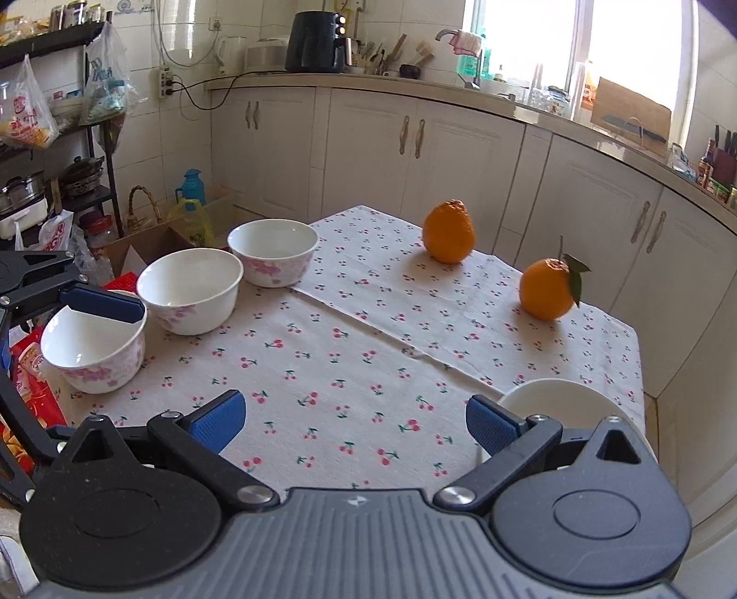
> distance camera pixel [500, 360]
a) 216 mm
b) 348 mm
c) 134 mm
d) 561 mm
b)
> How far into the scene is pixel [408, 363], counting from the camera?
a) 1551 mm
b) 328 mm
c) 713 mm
b)
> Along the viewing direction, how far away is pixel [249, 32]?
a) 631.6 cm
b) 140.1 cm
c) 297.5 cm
b)
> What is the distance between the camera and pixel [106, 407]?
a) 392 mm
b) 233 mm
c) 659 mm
b)
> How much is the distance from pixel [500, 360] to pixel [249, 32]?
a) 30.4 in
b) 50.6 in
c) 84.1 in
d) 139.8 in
c)
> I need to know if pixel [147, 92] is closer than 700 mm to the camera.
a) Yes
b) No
b)
